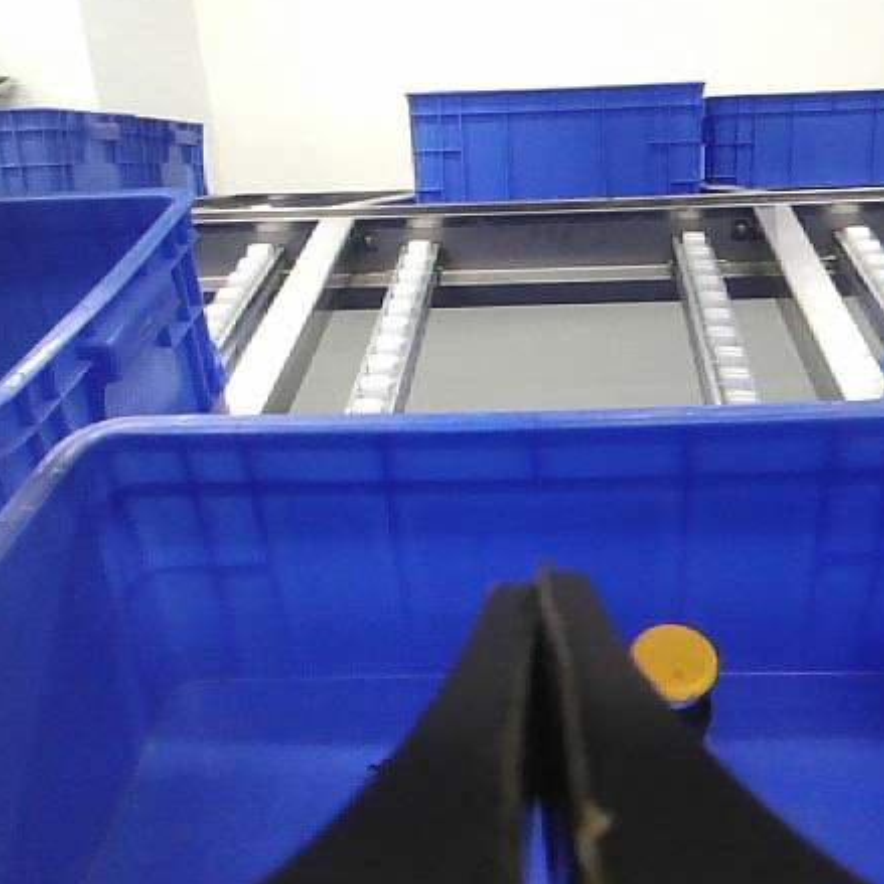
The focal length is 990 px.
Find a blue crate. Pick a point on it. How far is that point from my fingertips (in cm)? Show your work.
Where the fingertips would meet: at (544, 653), depth ~ 11.7 cm
Blue crate: at (603, 141), depth ~ 146.4 cm
Ahead = object depth - fingertip depth = 146.4 - 11.7 = 134.7 cm
Right of the fingertips ~ 12.1 cm
Down from the fingertips ~ -38.5 cm
Distance = sqrt(ahead**2 + right**2 + down**2) = sqrt(134.7**2 + 12.1**2 + (-38.5)**2) = 140.6 cm
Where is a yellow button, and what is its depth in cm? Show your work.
Pixel: (675, 655)
Opposite edges: (653, 629), (705, 692)
Span in the image = sqrt((705 - 653)**2 + (692 - 629)**2) = 82 px
True span ~ 3.6 cm
Depth = focal length * true span / span in the image = 990 * 3.6 / 82 = 43.5 cm
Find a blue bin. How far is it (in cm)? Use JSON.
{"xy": [35, 359], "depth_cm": 52.8}
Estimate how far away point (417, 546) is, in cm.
48.5
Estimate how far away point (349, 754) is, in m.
0.49
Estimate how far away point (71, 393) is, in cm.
55.8
